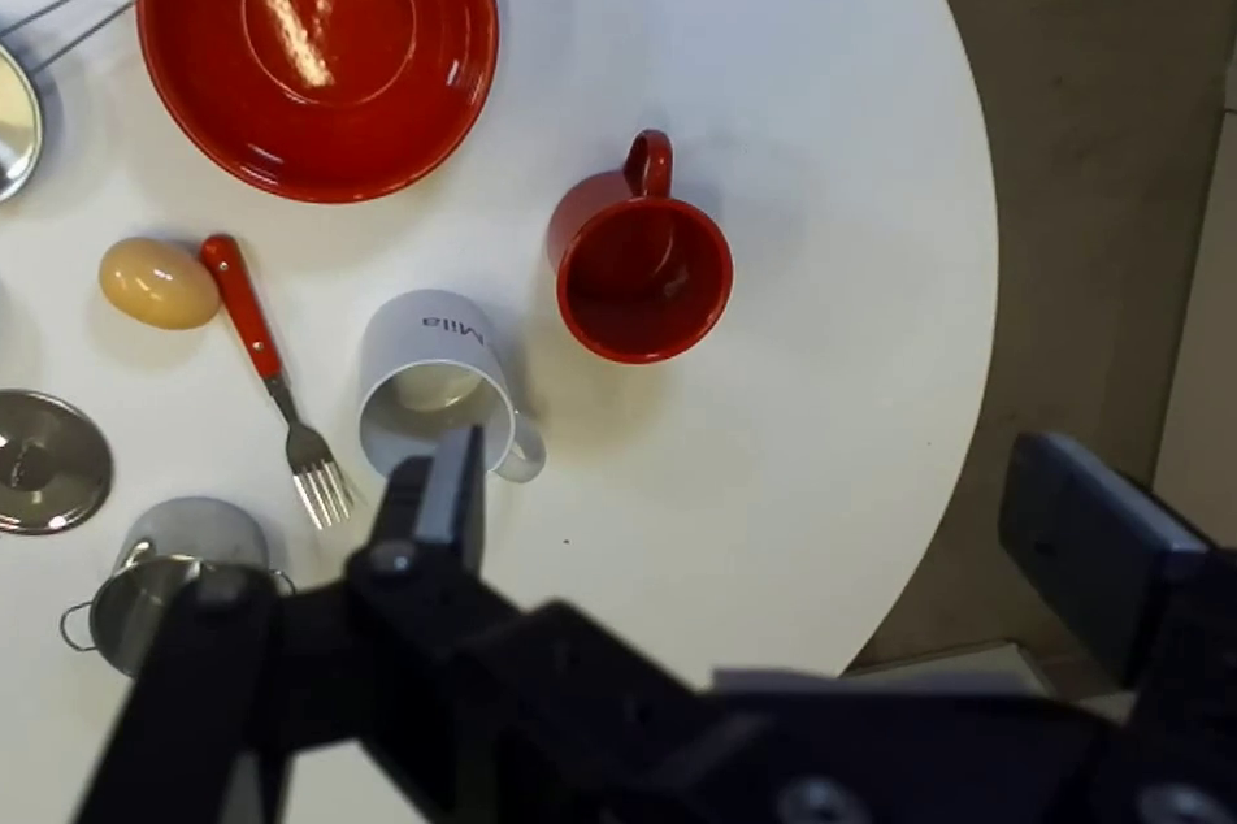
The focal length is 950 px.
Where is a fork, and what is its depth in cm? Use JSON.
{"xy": [247, 324], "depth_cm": 53.5}
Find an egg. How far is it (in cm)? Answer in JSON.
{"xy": [161, 281], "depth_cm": 49.3}
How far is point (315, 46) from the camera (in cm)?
48.6
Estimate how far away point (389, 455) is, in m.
0.54
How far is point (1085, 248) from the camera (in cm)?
142.8
